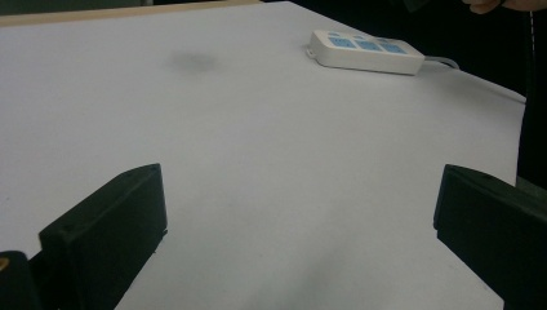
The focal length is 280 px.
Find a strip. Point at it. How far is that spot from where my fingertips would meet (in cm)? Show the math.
Where the fingertips would meet: at (298, 171), depth ≈ 11.2 cm
Strip: at (367, 53), depth ≈ 39.2 cm
Ahead = object depth - fingertip depth = 39.2 - 11.2 = 28.0 cm
Right of the fingertips ≈ 12.3 cm
Down from the fingertips ≈ -14.9 cm
Distance = sqrt(ahead^2 + right^2 + down^2) = sqrt(28.0^2 + 12.3^2 + (-14.9)^2) = 34.0 cm
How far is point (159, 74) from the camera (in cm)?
29.8
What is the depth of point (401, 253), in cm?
18.1
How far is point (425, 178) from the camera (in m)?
0.25
